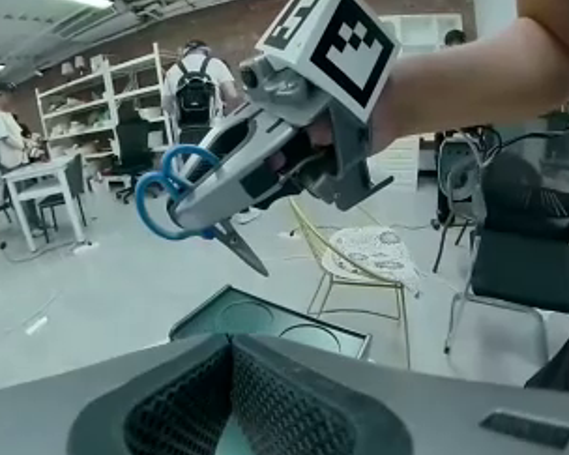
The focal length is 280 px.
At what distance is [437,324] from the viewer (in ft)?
4.861

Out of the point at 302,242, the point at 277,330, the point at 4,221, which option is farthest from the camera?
the point at 4,221

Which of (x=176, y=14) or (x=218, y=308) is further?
(x=176, y=14)

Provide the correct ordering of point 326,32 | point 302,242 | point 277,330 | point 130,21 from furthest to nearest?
point 130,21, point 302,242, point 277,330, point 326,32

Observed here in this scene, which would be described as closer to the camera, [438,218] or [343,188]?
[343,188]

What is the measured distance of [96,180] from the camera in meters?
4.224

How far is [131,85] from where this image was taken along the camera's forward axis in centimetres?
395.8

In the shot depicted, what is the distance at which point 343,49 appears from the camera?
6.10 inches

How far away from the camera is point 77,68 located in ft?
11.799

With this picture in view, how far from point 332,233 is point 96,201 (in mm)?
3384

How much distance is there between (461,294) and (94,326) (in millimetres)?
2211

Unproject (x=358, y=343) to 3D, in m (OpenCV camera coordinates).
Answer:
(0.108, 0.165, 0.400)

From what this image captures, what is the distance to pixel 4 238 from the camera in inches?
95.24

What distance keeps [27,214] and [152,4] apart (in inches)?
137.31

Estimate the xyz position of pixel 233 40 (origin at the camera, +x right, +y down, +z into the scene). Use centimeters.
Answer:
(-67.6, -278.5, 363.3)

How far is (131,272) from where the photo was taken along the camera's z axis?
77.51 inches

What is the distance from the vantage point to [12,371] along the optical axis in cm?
98.3

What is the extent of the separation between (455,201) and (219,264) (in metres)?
1.720

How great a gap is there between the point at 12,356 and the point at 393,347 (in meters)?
2.030

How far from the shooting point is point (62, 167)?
206.3cm

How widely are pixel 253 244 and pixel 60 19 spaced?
15.157 ft

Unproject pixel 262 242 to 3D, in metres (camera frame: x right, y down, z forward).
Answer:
(-0.182, 0.130, 2.440)

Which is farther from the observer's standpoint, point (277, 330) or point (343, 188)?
point (277, 330)
